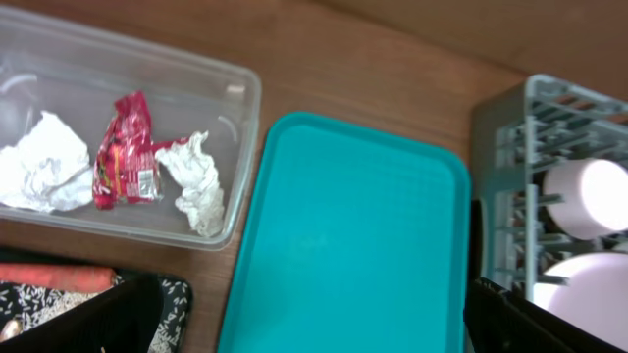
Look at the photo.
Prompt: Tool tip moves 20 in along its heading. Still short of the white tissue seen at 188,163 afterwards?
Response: No.

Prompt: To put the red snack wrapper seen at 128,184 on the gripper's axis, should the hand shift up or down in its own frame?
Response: Down.

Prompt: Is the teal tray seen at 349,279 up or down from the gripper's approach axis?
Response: Down.

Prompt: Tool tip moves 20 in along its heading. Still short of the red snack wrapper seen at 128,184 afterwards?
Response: No.

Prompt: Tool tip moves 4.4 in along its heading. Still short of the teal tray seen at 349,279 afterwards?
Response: Yes.

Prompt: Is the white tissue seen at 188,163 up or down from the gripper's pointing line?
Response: Down.

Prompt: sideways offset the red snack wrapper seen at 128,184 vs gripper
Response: Left: 21 cm.

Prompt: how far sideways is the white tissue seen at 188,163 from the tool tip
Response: Left: 15 cm.

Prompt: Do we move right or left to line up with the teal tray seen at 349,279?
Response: Right.

